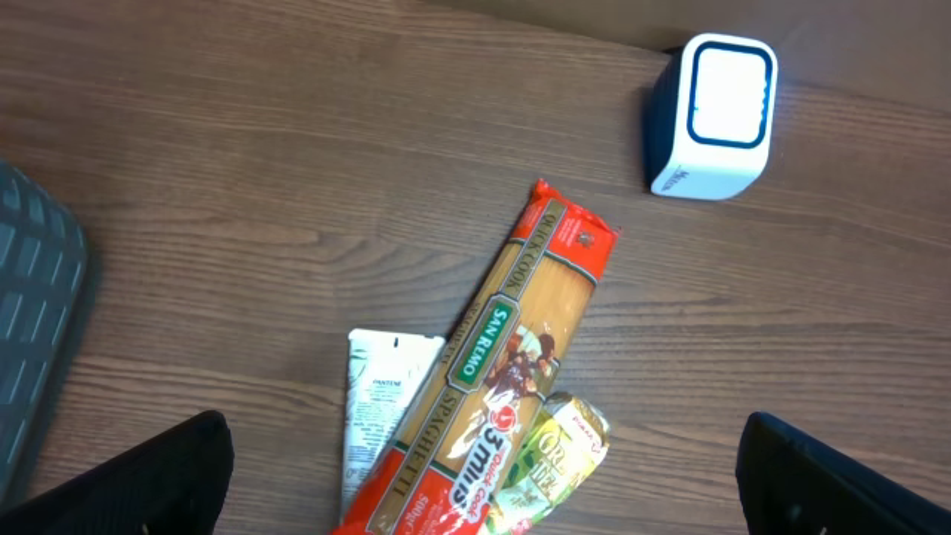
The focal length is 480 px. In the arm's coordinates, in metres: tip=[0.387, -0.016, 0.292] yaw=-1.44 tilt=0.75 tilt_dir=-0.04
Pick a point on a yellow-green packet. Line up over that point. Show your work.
Yellow-green packet: at (562, 452)
Spot straight below the gripper: (418, 415)
Offset right in the picture: about 0.103 m
Offset up in the picture: about -0.025 m
Picture right, in the arm's axes = (cos(yaw), sin(yaw)) = (cos(-1.44), sin(-1.44)) = (0.130, -0.991)
Picture up, in the arm's axes = (-sin(yaw), cos(yaw)) = (0.991, 0.130)
Move = offset right * picture right + offset up * picture up = 0.103 * (0.130, -0.991) + (-0.025) * (0.991, 0.130) = (-0.011, -0.105) m
Goal = tip + move = (0.387, -0.016) + (-0.011, -0.105) = (0.376, -0.121) m
Length of the move = sqrt((-0.011)^2 + (-0.105)^2) = 0.106 m
Lined up before moving (within 0.02 m)? 0.106 >= 0.02, so no
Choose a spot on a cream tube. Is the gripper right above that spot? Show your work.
Cream tube: at (391, 355)
Spot straight below the gripper: (418, 415)
Offset right in the picture: about -0.021 m
Offset up in the picture: about 0.043 m
Picture right, in the arm's axes = (cos(yaw), sin(yaw)) = (cos(-1.44), sin(-1.44)) = (0.130, -0.991)
Picture up, in the arm's axes = (-sin(yaw), cos(yaw)) = (0.991, 0.130)
Move = offset right * picture right + offset up * picture up = -0.021 * (0.130, -0.991) + 0.043 * (0.991, 0.130) = (0.040, 0.026) m
Goal = tip + move = (0.387, -0.016) + (0.040, 0.026) = (0.427, 0.010) m
Length of the move = sqrt(0.040^2 + 0.026^2) = 0.048 m
Lined up (within 0.02 m)? 0.048 >= 0.02, so no
